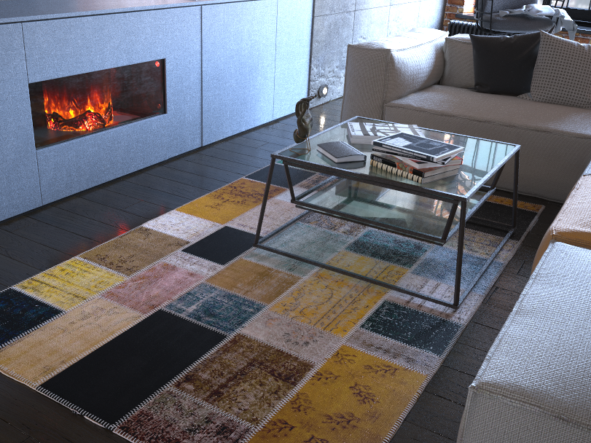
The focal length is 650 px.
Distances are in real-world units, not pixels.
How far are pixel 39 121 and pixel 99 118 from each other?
35 cm

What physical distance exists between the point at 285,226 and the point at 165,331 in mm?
902

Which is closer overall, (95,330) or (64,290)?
(95,330)

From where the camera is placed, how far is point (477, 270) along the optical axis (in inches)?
100

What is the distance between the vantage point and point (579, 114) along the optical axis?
3404 millimetres

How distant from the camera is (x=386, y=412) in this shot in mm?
1745

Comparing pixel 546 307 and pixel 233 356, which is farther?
pixel 233 356

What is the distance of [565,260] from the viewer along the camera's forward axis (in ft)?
6.12

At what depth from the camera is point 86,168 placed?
3081 millimetres

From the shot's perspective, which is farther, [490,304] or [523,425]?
[490,304]

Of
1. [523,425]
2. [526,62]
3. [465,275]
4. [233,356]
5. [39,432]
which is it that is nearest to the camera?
[523,425]

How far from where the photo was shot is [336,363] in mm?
1936

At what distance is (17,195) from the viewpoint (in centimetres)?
277

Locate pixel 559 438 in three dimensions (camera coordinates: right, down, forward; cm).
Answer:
(51, 42, 127)

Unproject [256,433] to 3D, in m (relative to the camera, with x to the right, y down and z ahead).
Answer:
(-0.10, 0.54, 1.64)

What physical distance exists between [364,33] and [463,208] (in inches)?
141

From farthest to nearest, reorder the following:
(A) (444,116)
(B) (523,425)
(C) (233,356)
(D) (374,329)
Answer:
(A) (444,116) → (D) (374,329) → (C) (233,356) → (B) (523,425)

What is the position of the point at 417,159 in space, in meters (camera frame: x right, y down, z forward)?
(0.43, -0.21, 2.27)

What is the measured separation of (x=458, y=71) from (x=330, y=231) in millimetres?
1765

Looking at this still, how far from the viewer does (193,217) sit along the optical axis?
9.45 feet

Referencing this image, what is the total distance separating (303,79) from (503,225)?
226 cm

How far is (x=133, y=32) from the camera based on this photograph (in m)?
3.14

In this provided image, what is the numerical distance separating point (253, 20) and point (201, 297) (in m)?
2.32
